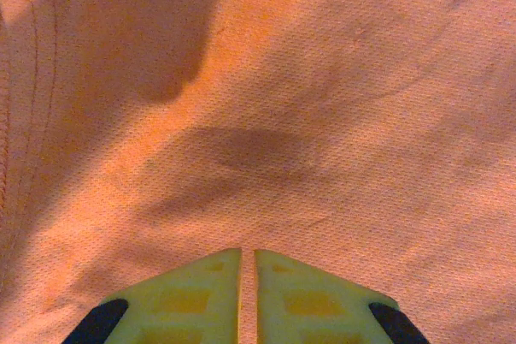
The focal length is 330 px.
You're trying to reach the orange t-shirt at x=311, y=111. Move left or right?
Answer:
right
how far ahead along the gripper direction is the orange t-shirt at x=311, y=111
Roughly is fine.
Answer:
approximately 4 cm
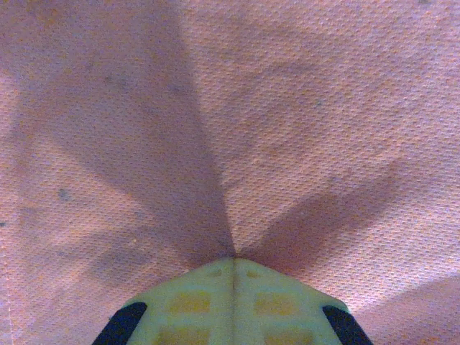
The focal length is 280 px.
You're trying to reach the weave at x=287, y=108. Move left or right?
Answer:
right
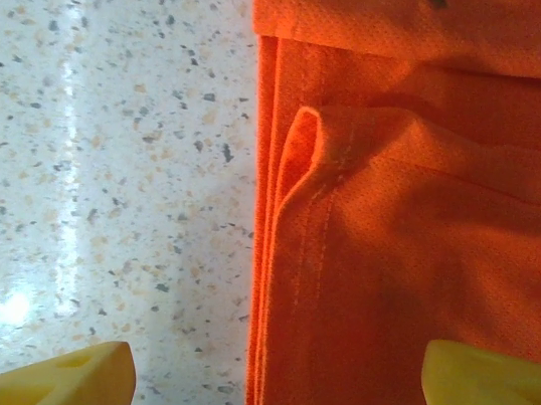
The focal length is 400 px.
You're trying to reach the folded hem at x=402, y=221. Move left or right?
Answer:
right
